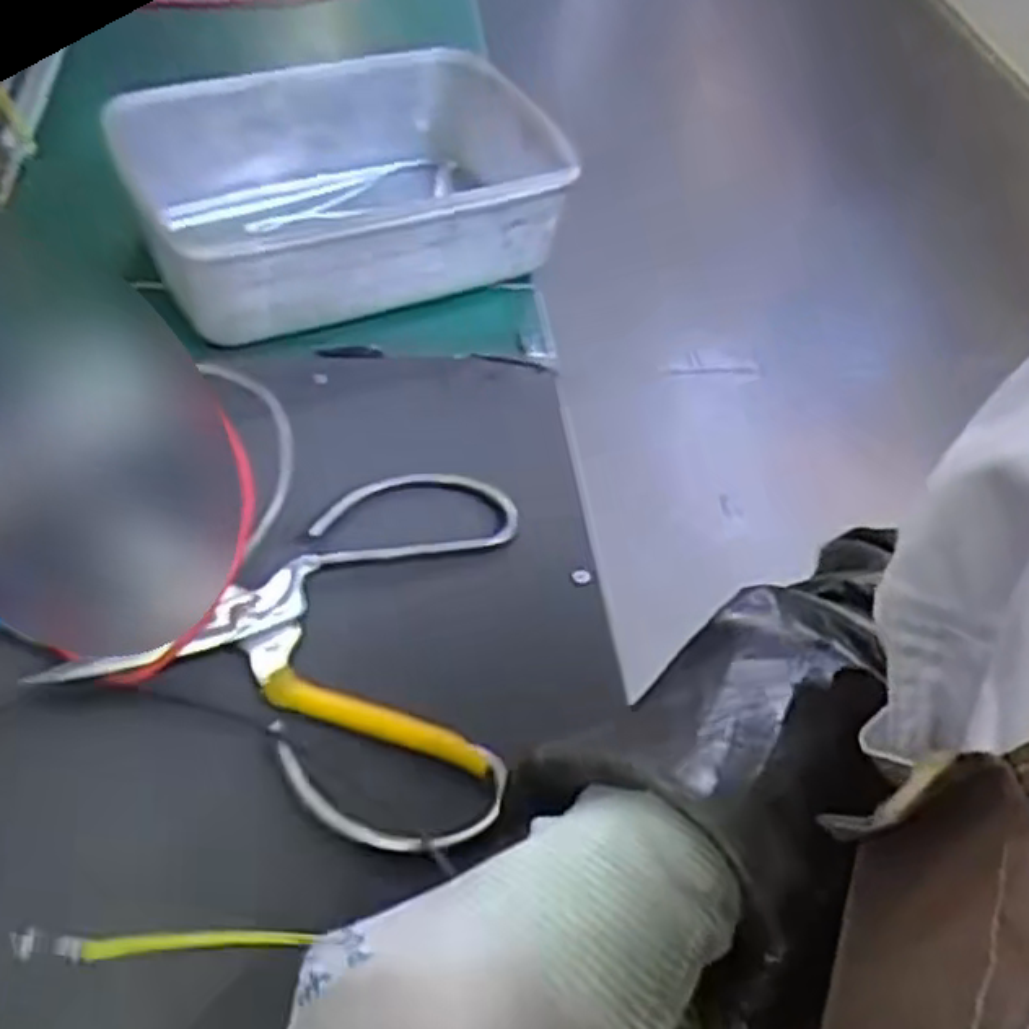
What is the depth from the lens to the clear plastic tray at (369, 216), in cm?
55.8
